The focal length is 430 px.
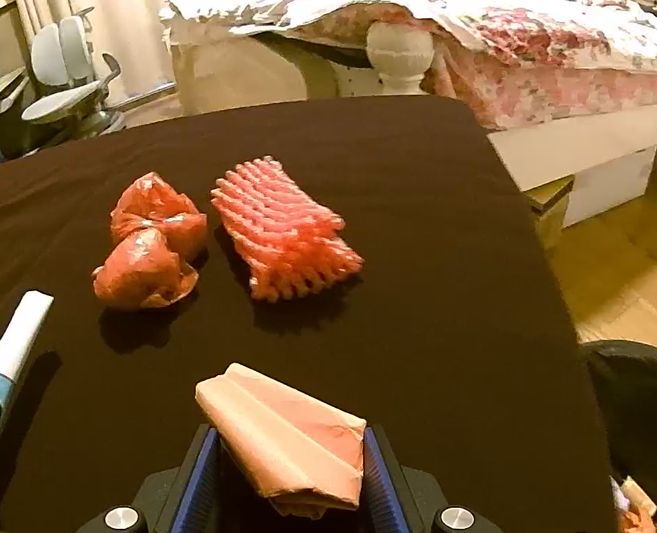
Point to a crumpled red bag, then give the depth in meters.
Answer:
(149,249), 0.183 meters

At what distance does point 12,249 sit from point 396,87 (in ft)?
1.669

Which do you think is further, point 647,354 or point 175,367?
point 647,354

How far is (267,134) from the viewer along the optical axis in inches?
13.31

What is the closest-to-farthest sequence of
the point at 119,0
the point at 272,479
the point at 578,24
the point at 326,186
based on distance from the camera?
the point at 272,479, the point at 326,186, the point at 578,24, the point at 119,0

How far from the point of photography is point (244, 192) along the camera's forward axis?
0.216 m

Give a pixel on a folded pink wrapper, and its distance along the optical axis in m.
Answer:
(283,438), 0.105 m

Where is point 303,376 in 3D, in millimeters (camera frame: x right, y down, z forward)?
(-9, 41, 159)

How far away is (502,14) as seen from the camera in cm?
62.6

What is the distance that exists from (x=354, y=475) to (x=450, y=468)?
0.041 meters

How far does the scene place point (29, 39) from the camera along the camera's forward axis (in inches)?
72.82

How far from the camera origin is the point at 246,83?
3.799 ft

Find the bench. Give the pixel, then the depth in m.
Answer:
(361,171), 0.273 m

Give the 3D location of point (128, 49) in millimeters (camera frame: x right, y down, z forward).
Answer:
(-1195, -1415, 2266)

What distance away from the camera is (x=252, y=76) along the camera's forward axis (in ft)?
3.530

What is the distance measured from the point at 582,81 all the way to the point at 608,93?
0.490 feet

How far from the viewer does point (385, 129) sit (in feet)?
1.058

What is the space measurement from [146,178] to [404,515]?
0.195m

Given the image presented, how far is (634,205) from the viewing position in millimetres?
1259
